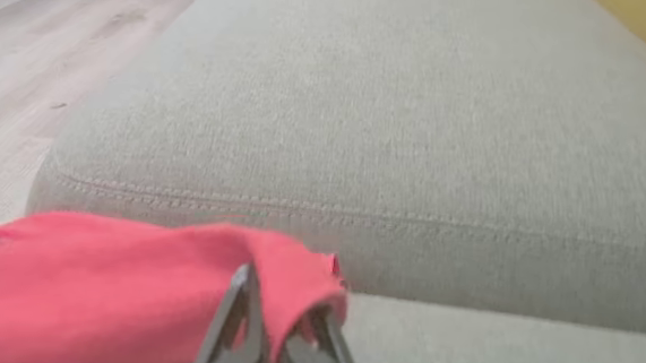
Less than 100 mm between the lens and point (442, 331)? No
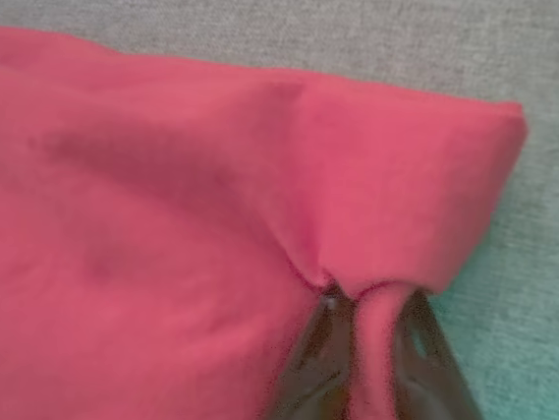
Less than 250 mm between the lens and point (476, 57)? Yes
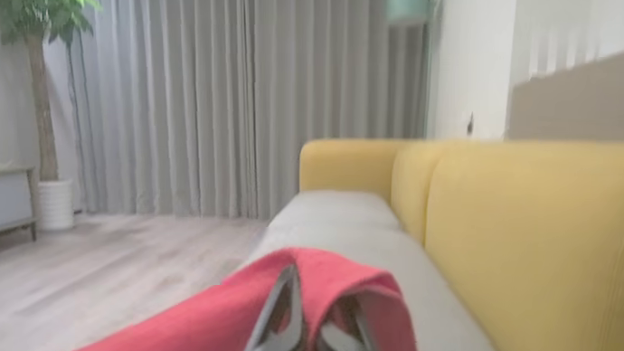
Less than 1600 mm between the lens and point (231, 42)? No
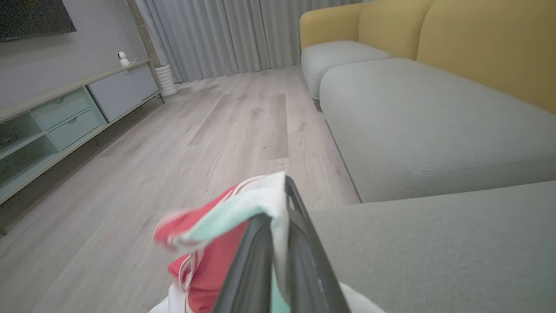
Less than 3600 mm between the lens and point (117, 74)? Yes
